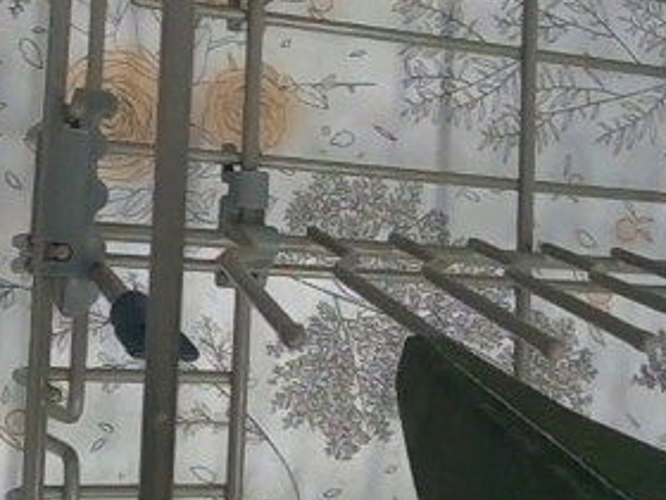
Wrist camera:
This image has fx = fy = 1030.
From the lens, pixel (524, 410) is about 11.5 centimeters away.
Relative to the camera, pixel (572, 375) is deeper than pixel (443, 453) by 23.4 centimeters.
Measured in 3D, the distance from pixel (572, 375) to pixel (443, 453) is 24.3 centimeters.
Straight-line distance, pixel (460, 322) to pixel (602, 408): 6.5 centimeters.
